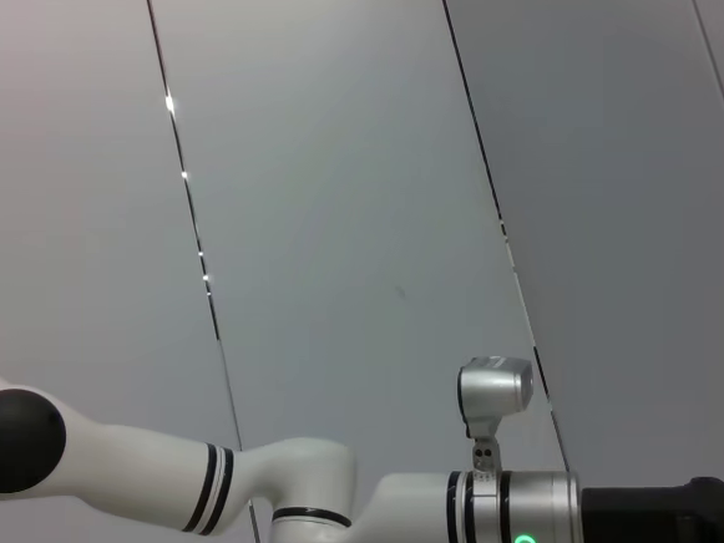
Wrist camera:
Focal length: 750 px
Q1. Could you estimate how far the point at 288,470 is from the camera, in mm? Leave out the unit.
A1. 562

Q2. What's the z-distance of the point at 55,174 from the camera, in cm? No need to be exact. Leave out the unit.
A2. 87

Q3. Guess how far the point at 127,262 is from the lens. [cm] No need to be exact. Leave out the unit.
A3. 88

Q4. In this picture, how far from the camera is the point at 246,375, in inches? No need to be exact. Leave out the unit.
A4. 35

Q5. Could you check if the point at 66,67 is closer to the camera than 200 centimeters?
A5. yep

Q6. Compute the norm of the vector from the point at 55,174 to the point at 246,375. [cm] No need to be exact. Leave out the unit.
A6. 32

